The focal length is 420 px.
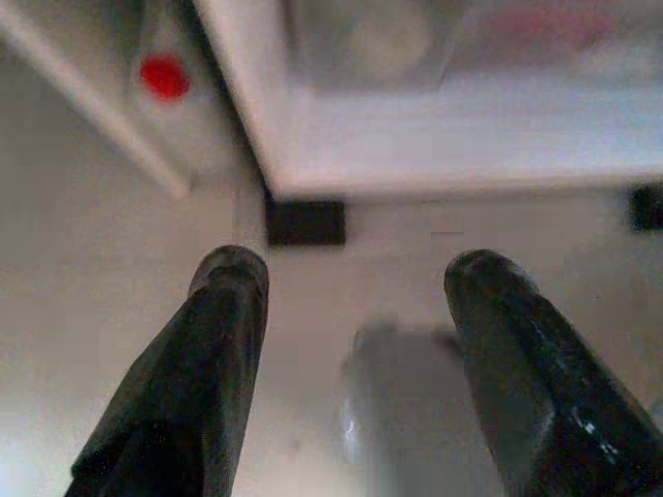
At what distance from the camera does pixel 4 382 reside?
1.776ft

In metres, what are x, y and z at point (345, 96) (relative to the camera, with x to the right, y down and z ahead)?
(0.013, -0.186, 0.523)

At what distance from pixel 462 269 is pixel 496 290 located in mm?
16

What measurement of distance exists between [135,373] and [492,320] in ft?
0.20

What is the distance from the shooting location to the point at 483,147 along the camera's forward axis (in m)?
0.51

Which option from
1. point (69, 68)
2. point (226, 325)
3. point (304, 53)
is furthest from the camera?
point (304, 53)

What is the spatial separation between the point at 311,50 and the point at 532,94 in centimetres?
28.3

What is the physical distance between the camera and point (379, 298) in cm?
55.9

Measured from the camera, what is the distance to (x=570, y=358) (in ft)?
0.20

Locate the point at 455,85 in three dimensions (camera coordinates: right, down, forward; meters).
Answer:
(0.149, -0.199, 0.518)

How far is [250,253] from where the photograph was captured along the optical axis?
0.322ft

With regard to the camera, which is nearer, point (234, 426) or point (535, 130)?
point (234, 426)

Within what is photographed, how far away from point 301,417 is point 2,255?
46.7cm

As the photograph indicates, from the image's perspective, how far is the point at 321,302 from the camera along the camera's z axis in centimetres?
55.8

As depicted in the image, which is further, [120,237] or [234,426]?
[120,237]

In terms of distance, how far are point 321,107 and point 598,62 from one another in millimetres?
331

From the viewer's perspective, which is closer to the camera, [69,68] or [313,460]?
[69,68]

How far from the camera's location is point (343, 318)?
21.78 inches

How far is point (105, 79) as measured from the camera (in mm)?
377

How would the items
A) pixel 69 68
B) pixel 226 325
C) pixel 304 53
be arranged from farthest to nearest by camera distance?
pixel 304 53, pixel 69 68, pixel 226 325

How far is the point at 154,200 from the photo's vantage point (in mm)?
587

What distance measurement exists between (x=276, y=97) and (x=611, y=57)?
39.1cm

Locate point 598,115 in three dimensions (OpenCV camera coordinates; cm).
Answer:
(32.7, -16.3, 51.9)
